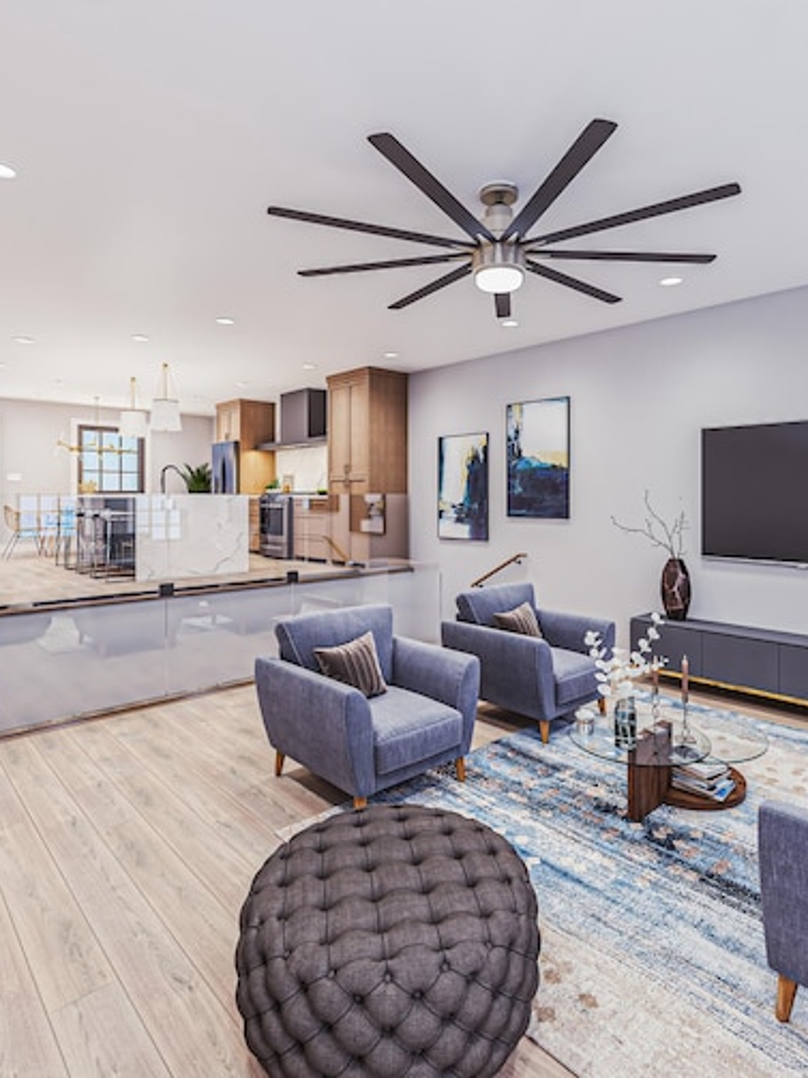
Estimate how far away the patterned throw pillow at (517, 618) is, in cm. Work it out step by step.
Edge pixels: (493, 621), (538, 621)
Physical size ≈ 29.6 cm
Size in pixels = 538 - 493 = 45 px
Focal length ≈ 670 px
Distance = focal length × physical size / size in pixels = 670 × 29.6 / 45 = 440.7 cm
